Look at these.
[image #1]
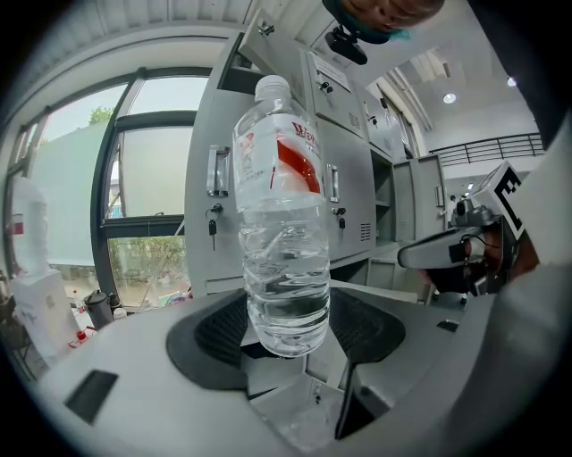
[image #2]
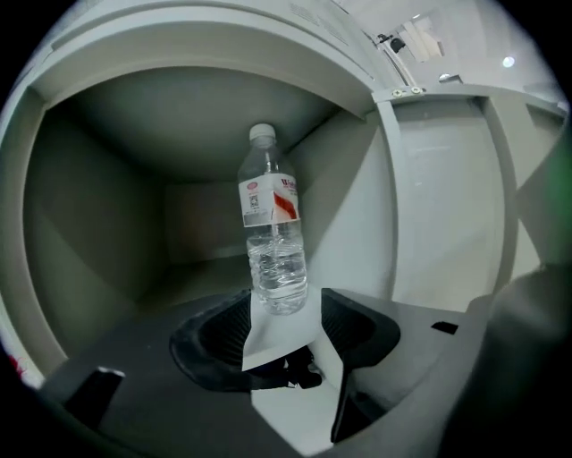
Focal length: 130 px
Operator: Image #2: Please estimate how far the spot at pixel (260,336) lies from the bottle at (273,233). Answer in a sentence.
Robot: The segment joining the spot at pixel (260,336) and the bottle at (273,233) has a length of 10.9cm.
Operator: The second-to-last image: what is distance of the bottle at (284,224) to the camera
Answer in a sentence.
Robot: The range from the camera to the bottle at (284,224) is 6.3cm.
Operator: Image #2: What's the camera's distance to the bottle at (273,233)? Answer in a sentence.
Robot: The camera depth at the bottle at (273,233) is 13.5cm.
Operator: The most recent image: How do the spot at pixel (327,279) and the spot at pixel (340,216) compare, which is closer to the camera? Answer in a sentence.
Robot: Depth-wise, of the spot at pixel (327,279) and the spot at pixel (340,216), the nearer is the spot at pixel (340,216).
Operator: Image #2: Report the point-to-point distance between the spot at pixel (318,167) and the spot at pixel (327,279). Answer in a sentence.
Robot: The straight-line distance between the spot at pixel (318,167) and the spot at pixel (327,279) is 15.5cm.
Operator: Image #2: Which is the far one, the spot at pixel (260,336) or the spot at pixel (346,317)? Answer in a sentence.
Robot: Of the spot at pixel (260,336) and the spot at pixel (346,317), the one with the larger depth is the spot at pixel (260,336).
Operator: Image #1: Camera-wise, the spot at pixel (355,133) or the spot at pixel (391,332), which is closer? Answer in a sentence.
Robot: Out of the spot at pixel (355,133) and the spot at pixel (391,332), closest to the camera is the spot at pixel (391,332).
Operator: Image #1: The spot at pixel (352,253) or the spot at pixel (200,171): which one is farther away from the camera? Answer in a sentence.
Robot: Comparing the spot at pixel (352,253) with the spot at pixel (200,171), the object at greater depth is the spot at pixel (352,253).
